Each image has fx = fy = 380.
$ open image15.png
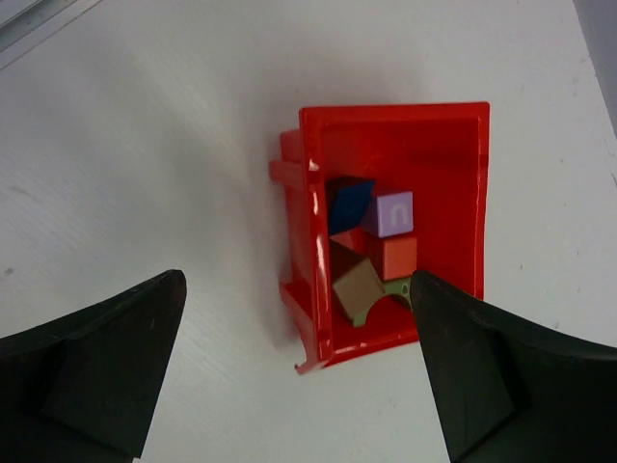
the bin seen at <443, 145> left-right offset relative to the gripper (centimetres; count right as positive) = 10.0
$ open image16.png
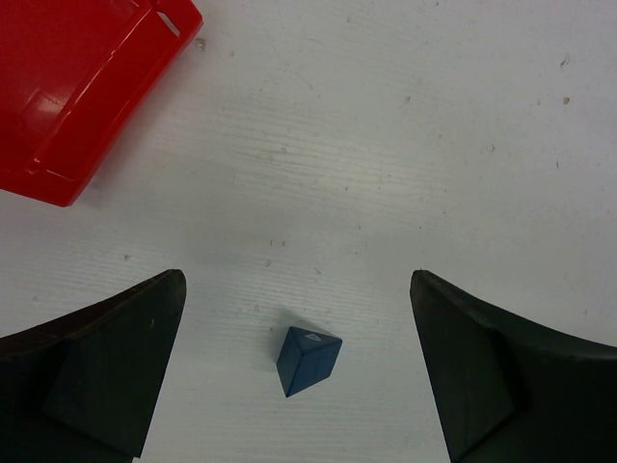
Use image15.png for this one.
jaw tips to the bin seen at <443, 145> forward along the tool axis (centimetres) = 14.1
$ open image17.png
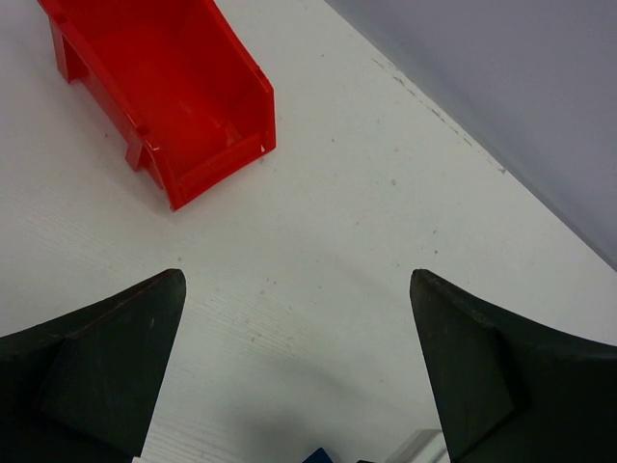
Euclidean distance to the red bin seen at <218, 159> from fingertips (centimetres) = 20.9
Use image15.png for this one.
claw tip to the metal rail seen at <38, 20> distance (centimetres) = 20.6
